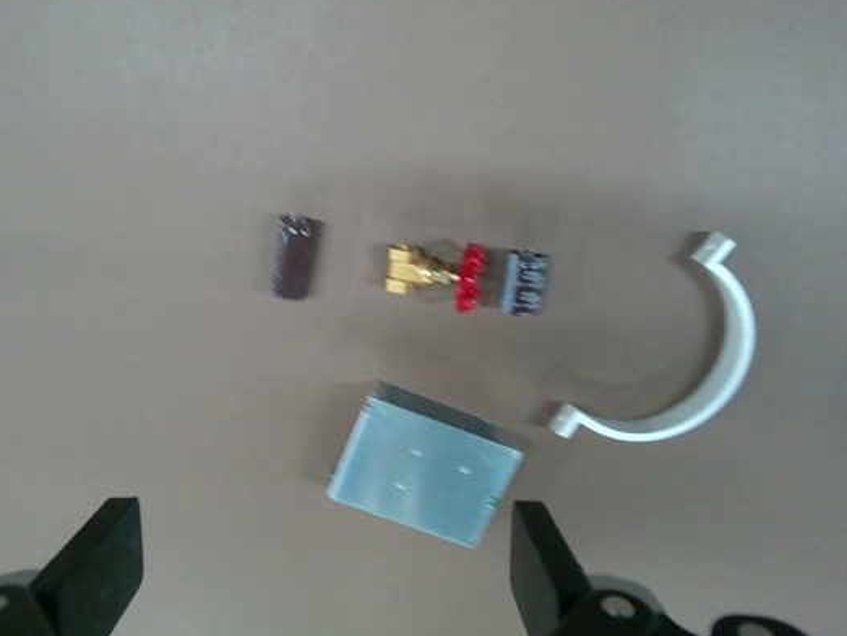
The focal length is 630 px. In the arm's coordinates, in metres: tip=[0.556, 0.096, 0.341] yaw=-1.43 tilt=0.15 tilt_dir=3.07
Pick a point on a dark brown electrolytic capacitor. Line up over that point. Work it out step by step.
Dark brown electrolytic capacitor: at (297, 232)
Where the gripper would land: (365, 274)
Error right in the picture ≈ -0.049 m
Error up in the picture ≈ 0.037 m
Picture right, in the arm's axes = (cos(yaw), sin(yaw)) = (cos(-1.43), sin(-1.43)) = (0.140, -0.990)
Picture up, in the arm's axes = (-sin(yaw), cos(yaw)) = (0.990, 0.140)
Move = error right × picture right + error up × picture up = -0.049 × (0.140, -0.990) + 0.037 × (0.990, 0.140) = (0.030, 0.054) m
Target = tip + move = (0.556, 0.096) + (0.030, 0.054) = (0.586, 0.150) m
Distance to move = √(0.030² + 0.054²) = 0.062 m
Lined up already (within 0.02 m)? 0.062 ≥ 0.02, so no
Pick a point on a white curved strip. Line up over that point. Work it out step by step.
White curved strip: at (714, 391)
Where the gripper would land: (365, 274)
Error right in the picture ≈ 0.279 m
Error up in the picture ≈ -0.096 m
Picture right, in the arm's axes = (cos(yaw), sin(yaw)) = (cos(-1.43), sin(-1.43)) = (0.140, -0.990)
Picture up, in the arm's axes = (-sin(yaw), cos(yaw)) = (0.990, 0.140)
Move = error right × picture right + error up × picture up = 0.279 × (0.140, -0.990) + (-0.096) × (0.990, 0.140) = (-0.056, -0.290) m
Target = tip + move = (0.556, 0.096) + (-0.056, -0.290) = (0.500, -0.194) m
Distance to move = √((-0.056)² + (-0.290)²) = 0.295 m
Lined up already (within 0.02 m)? 0.295 ≥ 0.02, so no
